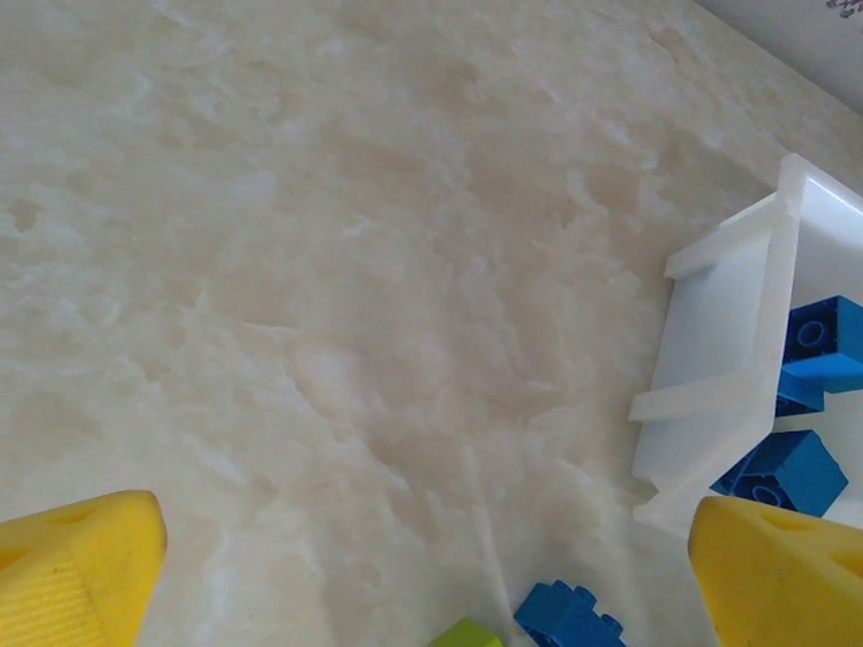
Where, left or right, would the blue brick at x=825, y=329 be in a top-bottom flipped copy of the picture? -> Right
One person says the small blue lego at x=556, y=613 is left of the blue brick at x=825, y=329 in the camera view; another says right. Which word did the mistaken person use: left or right? -> Right
Reading the photo as a north-up map, which of the blue brick at x=825, y=329 or the small blue lego at x=556, y=613 would you reach first when walking in from its southern edge? -> The small blue lego
